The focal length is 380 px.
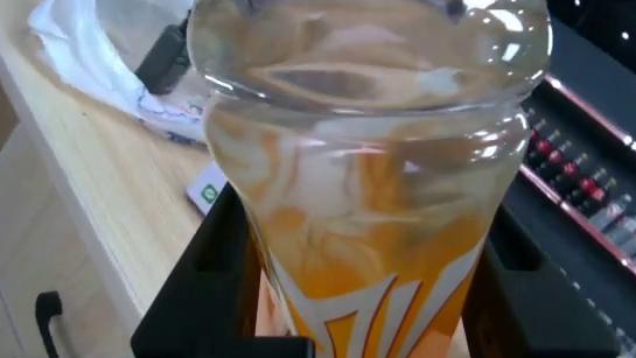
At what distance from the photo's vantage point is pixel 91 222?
1.088ft

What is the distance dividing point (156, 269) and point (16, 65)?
0.282 m

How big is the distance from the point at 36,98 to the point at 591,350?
0.486 meters

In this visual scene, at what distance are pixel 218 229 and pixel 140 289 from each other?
26.7 cm

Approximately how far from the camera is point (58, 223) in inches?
13.55

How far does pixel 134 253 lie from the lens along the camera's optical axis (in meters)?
0.341

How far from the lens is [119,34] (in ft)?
1.958

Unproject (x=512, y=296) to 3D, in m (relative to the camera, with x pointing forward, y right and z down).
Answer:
(0.072, 0.037, 0.022)

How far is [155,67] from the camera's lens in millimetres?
543

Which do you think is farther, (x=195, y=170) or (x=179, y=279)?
(x=195, y=170)

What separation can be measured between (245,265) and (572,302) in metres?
0.066

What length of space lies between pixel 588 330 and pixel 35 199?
16.99 inches

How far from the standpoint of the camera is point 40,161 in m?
0.359

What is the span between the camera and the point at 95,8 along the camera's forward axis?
0.535 meters

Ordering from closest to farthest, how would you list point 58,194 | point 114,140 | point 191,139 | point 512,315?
point 512,315
point 58,194
point 114,140
point 191,139

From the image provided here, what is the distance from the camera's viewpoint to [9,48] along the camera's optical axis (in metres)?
0.428

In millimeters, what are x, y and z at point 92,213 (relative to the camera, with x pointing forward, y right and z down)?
(339, -200, 31)

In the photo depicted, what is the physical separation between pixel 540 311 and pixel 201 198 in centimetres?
39.8

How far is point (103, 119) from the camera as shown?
0.446m

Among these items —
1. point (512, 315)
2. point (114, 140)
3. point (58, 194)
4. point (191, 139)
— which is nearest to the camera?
point (512, 315)

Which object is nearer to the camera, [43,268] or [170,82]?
[43,268]

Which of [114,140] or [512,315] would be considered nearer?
[512,315]

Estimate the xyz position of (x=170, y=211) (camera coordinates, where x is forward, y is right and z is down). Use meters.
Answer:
(0.411, -0.158, 0.035)
